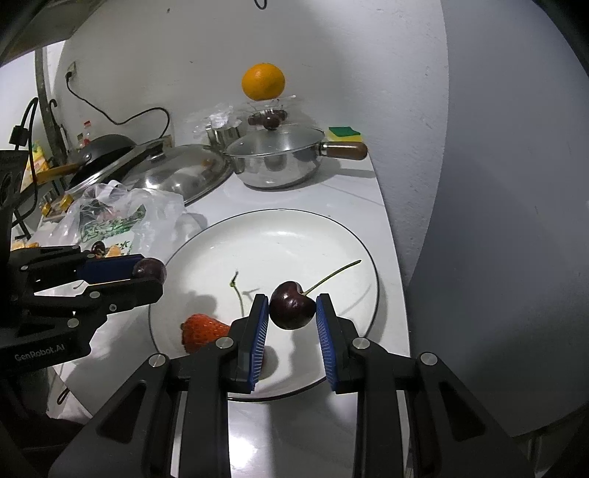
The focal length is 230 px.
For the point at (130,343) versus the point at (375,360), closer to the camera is the point at (375,360).
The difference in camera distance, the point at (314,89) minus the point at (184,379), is 17.3 inches.
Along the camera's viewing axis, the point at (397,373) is 2.5 inches out.
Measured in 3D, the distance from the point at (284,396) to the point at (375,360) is 2.4 inches.
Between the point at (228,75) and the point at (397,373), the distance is 28.1 inches.
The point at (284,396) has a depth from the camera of 3.9 inches.
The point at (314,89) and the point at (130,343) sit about 25.3 inches from each other.
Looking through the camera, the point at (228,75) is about 19.8 inches away.
